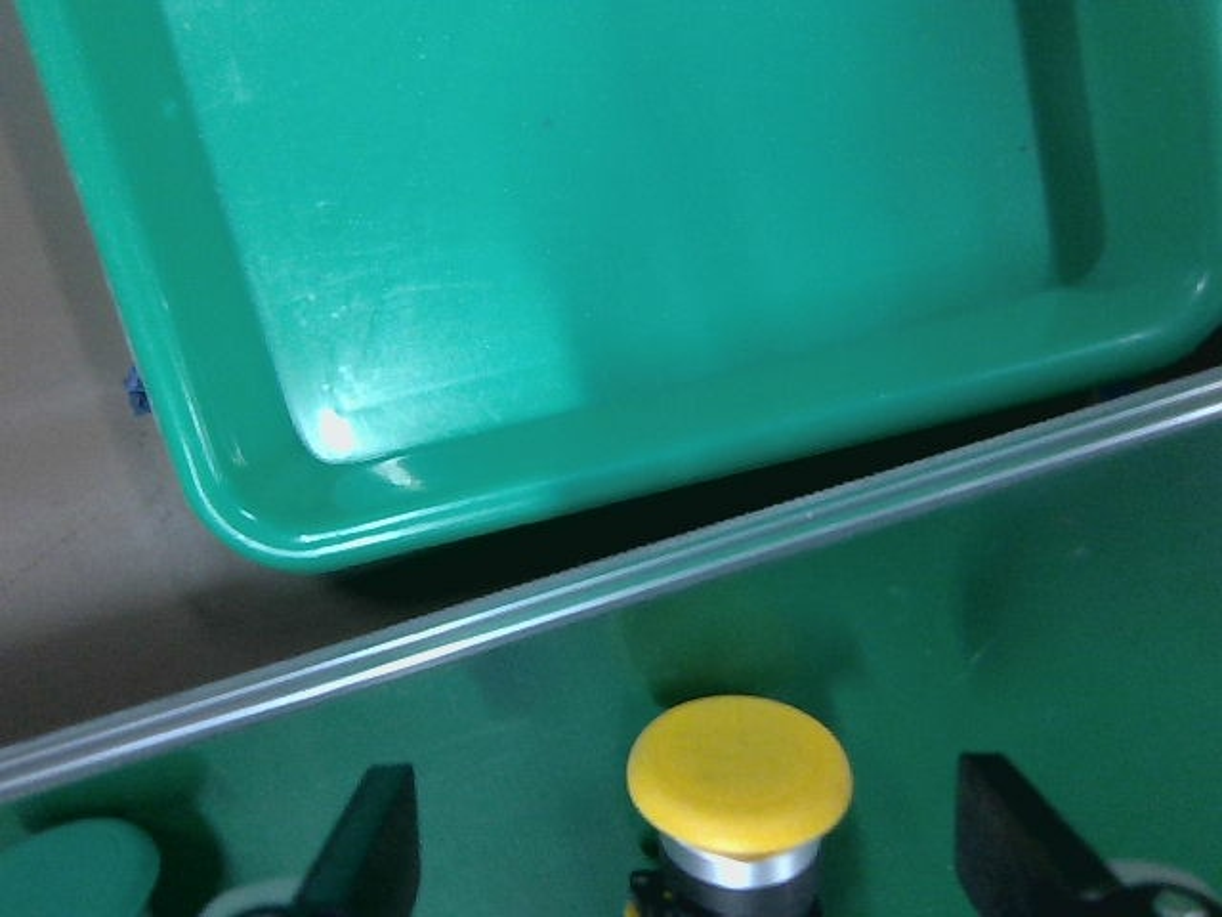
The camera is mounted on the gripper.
Input: So how long's the yellow button at column 745, row 778?
Output: Approximately 4.1cm
Input: Which is at a greater distance from the camera, the yellow button at column 745, row 778 or the green tray at column 478, row 266?
Output: The green tray
Input: How wide is the yellow button at column 745, row 778, so I know how far to open the claw?
Output: Approximately 2.9cm
Input: How far off is the green tray at column 478, row 266 from the yellow button at column 745, row 778?
Output: Approximately 13.5cm
